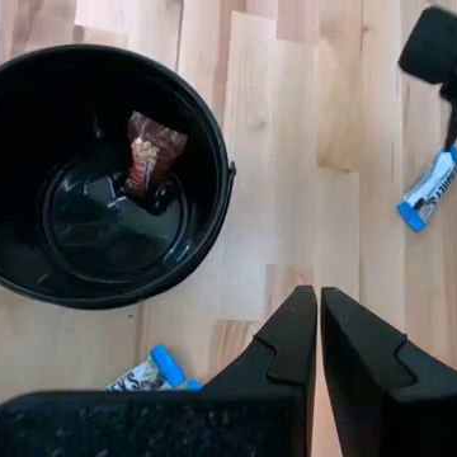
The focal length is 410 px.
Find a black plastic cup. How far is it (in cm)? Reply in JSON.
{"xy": [76, 172], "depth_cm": 32.4}
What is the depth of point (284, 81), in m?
0.387
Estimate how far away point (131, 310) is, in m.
0.321
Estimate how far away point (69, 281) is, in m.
0.280
